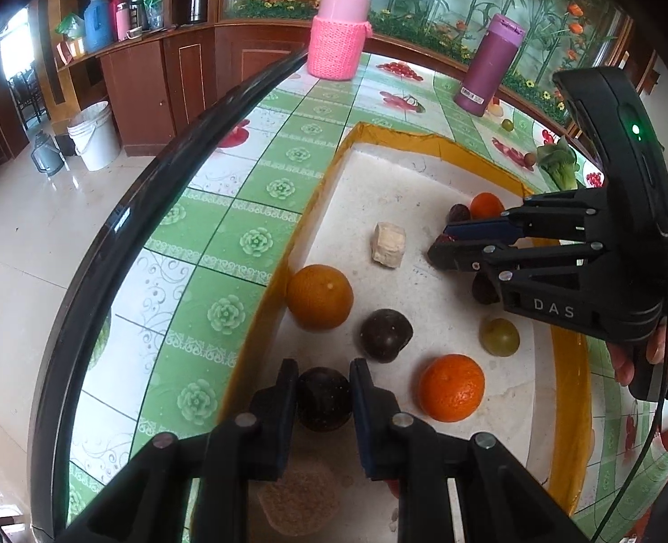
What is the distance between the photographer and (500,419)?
131mm

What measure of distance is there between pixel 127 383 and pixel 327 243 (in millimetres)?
143

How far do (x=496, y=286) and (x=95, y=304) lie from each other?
220 millimetres

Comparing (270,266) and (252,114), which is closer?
(270,266)

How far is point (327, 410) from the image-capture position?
10.0 centimetres

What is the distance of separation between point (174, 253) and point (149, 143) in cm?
153.6

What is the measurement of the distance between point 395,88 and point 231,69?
3.528ft

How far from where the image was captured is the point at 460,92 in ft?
1.272

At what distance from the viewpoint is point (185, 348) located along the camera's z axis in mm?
123

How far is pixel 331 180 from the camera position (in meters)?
0.182

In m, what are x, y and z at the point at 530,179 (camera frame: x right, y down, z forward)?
(0.290, -0.142, 0.316)

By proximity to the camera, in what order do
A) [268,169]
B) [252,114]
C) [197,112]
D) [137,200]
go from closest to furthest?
[137,200] < [268,169] < [252,114] < [197,112]

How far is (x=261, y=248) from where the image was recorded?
0.536 feet

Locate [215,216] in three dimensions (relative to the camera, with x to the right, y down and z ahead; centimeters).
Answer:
(-7.8, -3.8, 16.9)

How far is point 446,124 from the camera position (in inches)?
12.88

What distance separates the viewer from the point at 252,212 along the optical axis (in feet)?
0.580

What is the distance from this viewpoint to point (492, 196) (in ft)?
0.652

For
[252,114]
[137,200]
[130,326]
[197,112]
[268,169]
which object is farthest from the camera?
[197,112]

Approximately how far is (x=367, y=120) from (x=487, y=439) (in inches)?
12.19

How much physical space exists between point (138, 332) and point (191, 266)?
1.96 inches

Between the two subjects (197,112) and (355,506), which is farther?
(197,112)

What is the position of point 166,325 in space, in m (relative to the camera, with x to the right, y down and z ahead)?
(-0.090, 0.028, 0.126)

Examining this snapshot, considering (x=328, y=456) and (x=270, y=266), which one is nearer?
(x=328, y=456)
